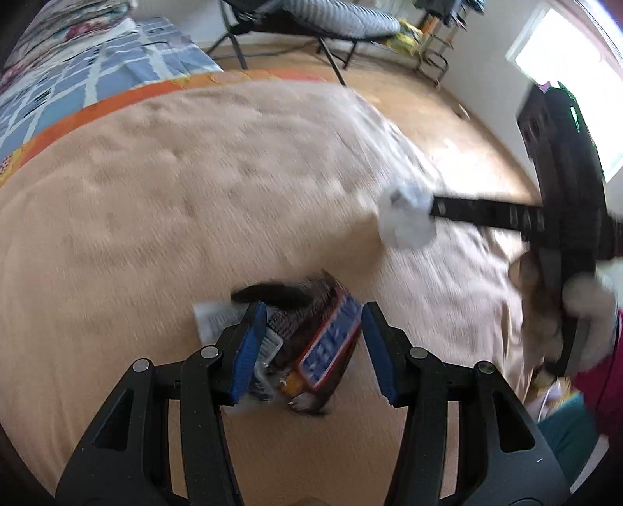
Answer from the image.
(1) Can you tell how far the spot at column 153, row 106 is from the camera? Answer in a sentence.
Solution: In this image, the depth of the spot at column 153, row 106 is roughly 0.175 metres.
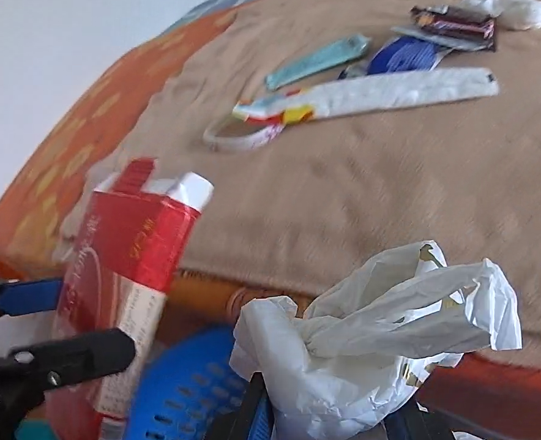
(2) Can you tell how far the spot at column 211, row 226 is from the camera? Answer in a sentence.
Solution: In this image, the depth of the spot at column 211, row 226 is roughly 0.261 metres.
